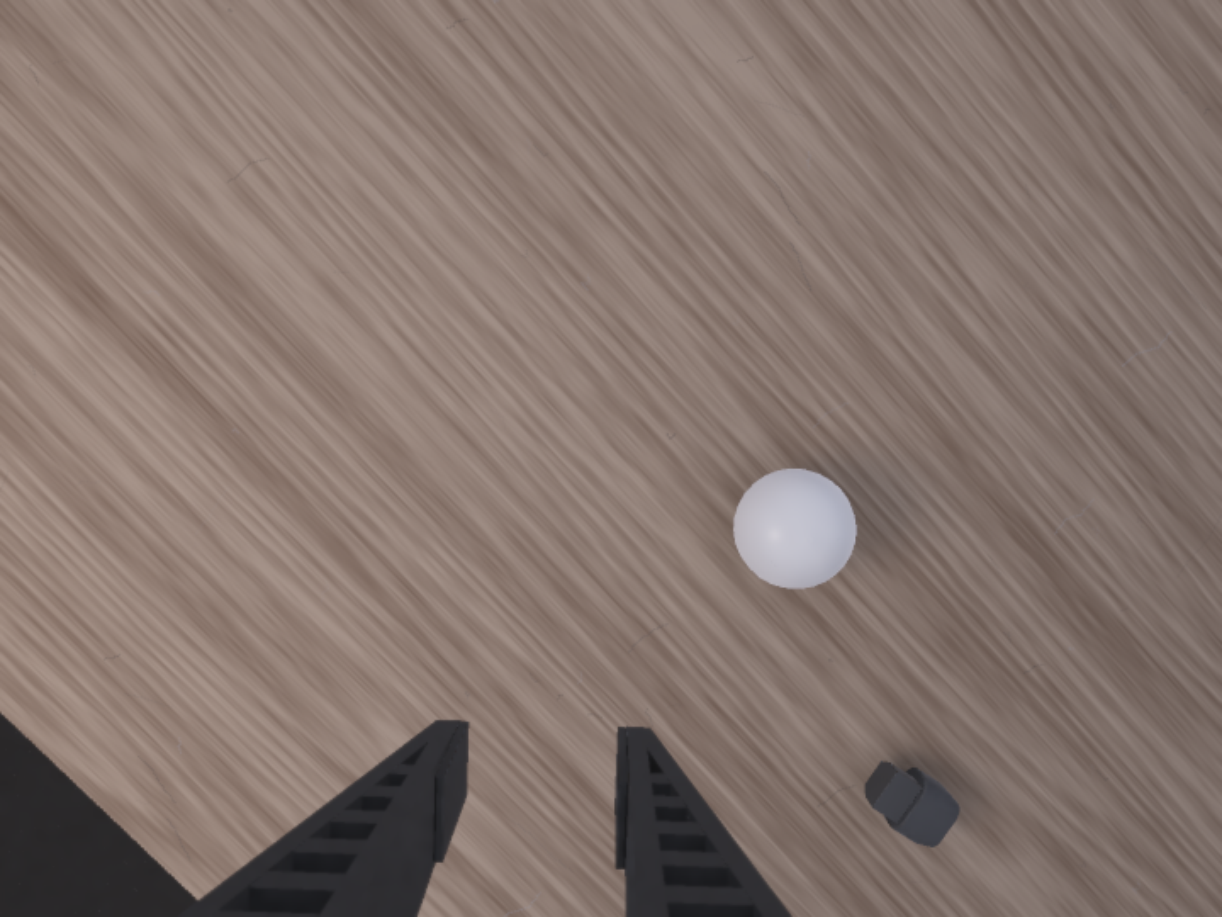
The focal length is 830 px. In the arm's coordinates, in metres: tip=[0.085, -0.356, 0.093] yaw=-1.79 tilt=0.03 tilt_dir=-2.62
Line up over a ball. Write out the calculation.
Ball: at (795, 528)
Spot straight below the gripper: (570, 556)
Offset right in the picture ~ 0.075 m
Offset up in the picture ~ 0.020 m
Picture right, in the arm's axes = (cos(yaw), sin(yaw)) = (cos(-1.79), sin(-1.79)) = (-0.217, -0.976)
Picture up, in the arm's axes = (-sin(yaw), cos(yaw)) = (0.976, -0.217)
Move = offset right * picture right + offset up * picture up = 0.075 * (-0.217, -0.976) + 0.020 * (0.976, -0.217) = (0.003, -0.078) m
New position = tip + move = (0.085, -0.356) + (0.003, -0.078) = (0.088, -0.434) m
Distance to move = sqrt(0.003**2 + (-0.078)**2) = 0.078 m
Lined up to begin with (within 0.02 m)? 0.078 >= 0.02, so no
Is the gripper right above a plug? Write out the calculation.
Plug: at (912, 804)
Spot straight below the gripper: (570, 556)
Offset right in the picture ~ 0.132 m
Offset up in the picture ~ -0.087 m
Picture right, in the arm's axes = (cos(yaw), sin(yaw)) = (cos(-1.79), sin(-1.79)) = (-0.217, -0.976)
Picture up, in the arm's axes = (-sin(yaw), cos(yaw)) = (0.976, -0.217)
Move = offset right * picture right + offset up * picture up = 0.132 * (-0.217, -0.976) + (-0.087) * (0.976, -0.217) = (-0.114, -0.110) m
New position = tip + move = (0.085, -0.356) + (-0.114, -0.110) = (-0.029, -0.466) m
Distance to move = sqrt((-0.114)**2 + (-0.110)**2) = 0.158 m
Lined up (within 0.02 m)? 0.158 >= 0.02, so no
